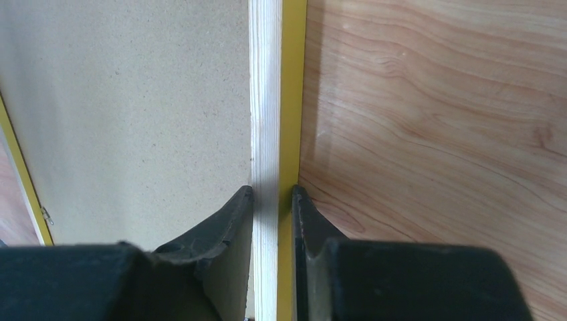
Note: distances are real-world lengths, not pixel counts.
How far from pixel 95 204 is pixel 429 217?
30.4cm

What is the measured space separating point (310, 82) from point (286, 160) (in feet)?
0.128

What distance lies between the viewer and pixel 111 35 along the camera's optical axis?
0.195 m

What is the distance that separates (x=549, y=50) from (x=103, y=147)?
0.935ft

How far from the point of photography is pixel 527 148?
98 mm

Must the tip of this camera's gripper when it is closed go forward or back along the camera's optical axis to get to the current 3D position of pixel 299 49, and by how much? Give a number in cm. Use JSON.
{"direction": "back", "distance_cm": 2.3}

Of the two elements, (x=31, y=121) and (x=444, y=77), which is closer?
(x=444, y=77)

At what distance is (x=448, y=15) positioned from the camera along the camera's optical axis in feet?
0.318

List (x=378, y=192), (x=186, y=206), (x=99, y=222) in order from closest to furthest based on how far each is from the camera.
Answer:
(x=378, y=192), (x=186, y=206), (x=99, y=222)

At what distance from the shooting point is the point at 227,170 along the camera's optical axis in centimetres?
17.9

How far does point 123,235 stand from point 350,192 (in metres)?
0.242

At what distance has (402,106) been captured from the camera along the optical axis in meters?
0.114

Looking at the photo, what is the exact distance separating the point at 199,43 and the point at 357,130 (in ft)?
0.325

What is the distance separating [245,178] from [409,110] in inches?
3.78

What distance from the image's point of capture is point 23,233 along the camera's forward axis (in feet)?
1.475

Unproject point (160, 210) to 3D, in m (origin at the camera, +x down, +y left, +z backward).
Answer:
(0.042, 0.099, -0.235)

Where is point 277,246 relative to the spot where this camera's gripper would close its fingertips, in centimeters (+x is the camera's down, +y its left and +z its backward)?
(2.9, -0.4, -0.6)

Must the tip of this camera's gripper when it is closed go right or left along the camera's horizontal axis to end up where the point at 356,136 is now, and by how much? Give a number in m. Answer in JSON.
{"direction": "right", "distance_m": 0.040}

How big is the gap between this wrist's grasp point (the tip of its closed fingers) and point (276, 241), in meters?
0.027

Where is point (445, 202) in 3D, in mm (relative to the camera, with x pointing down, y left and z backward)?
(18, -68, -118)

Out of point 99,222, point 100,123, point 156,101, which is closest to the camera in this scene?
point 156,101

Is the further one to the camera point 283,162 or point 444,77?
point 283,162

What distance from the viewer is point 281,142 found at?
13.7cm

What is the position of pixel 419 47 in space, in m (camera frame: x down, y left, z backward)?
(-0.041, -0.051, -0.105)

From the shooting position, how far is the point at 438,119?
0.109 meters

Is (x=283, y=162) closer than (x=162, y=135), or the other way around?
(x=283, y=162)

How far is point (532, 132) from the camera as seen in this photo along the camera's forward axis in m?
0.096
